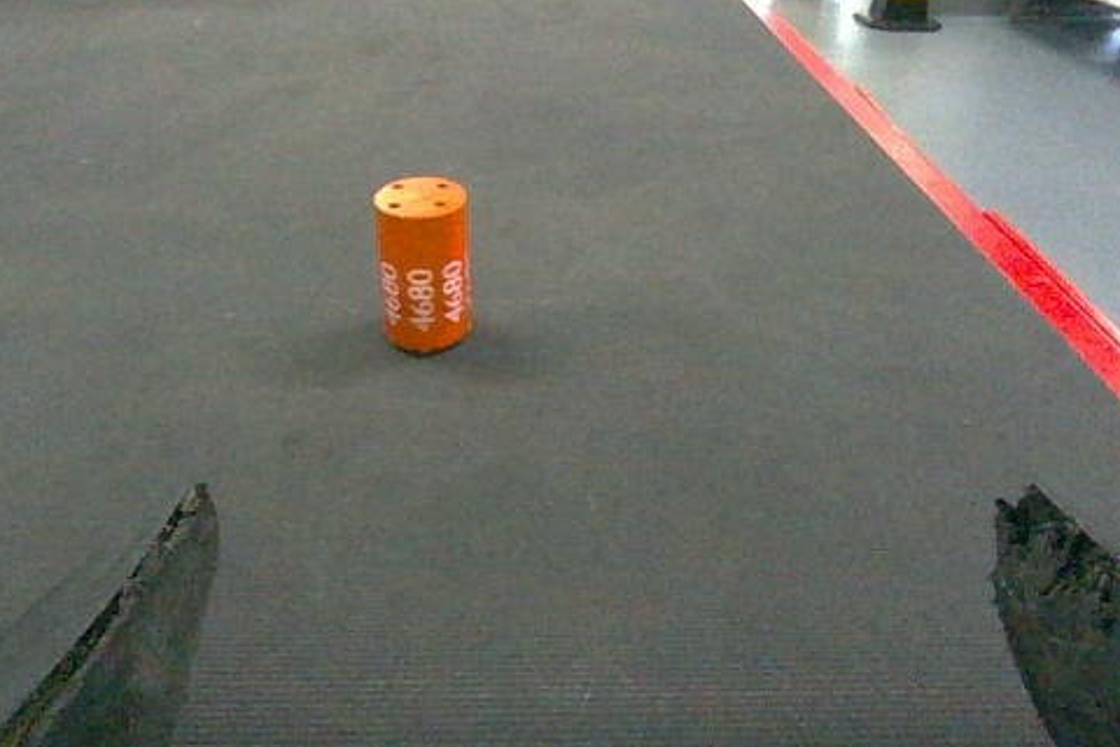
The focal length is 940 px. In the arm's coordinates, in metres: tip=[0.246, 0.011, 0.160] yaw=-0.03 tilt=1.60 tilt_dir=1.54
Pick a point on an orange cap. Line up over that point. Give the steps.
Orange cap: at (423, 267)
Where the gripper would land: below the picture
Offset right in the picture ≈ -0.052 m
Offset up in the picture ≈ 0.309 m
Picture right, in the arm's axes = (cos(yaw), sin(yaw)) = (cos(-0.03), sin(-0.03)) = (1.000, -0.030)
Picture up, in the arm's axes = (-sin(yaw), cos(yaw)) = (0.030, 1.000)
Move = offset right × picture right + offset up × picture up = -0.052 × (1.000, -0.030) + 0.309 × (0.030, 1.000) = (-0.043, 0.311) m
New position = tip + move = (0.246, 0.011) + (-0.043, 0.311) = (0.203, 0.322) m
Distance to move = √((-0.043)² + 0.311²) = 0.314 m
Lined up before moving (within 0.02 m)? 0.314 ≥ 0.02, so no
